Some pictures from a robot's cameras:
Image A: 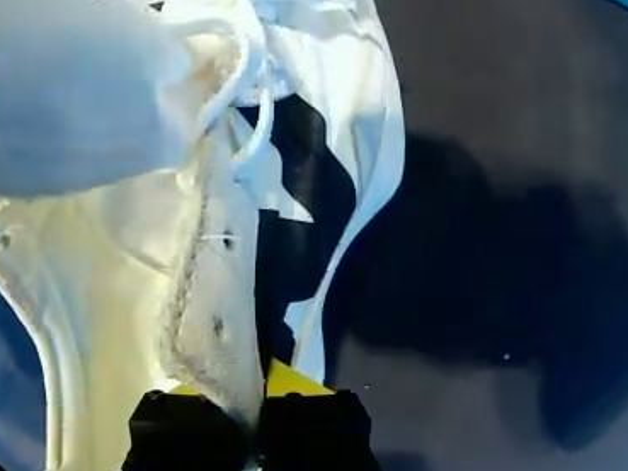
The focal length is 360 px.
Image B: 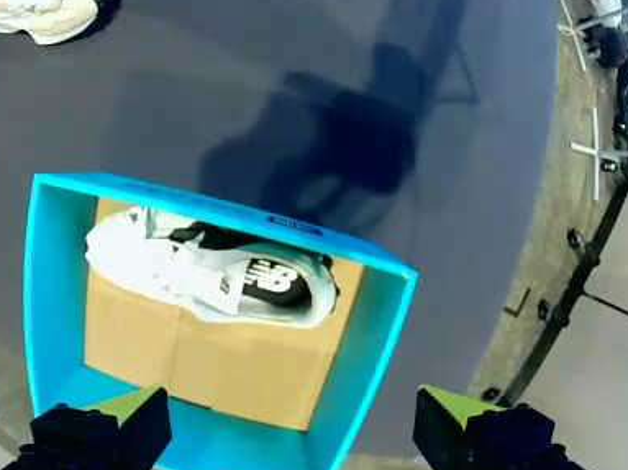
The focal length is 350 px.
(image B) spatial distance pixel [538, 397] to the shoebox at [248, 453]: 148.8 centimeters
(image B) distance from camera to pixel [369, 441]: 47.9 centimeters
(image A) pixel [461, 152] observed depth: 18.1 centimeters
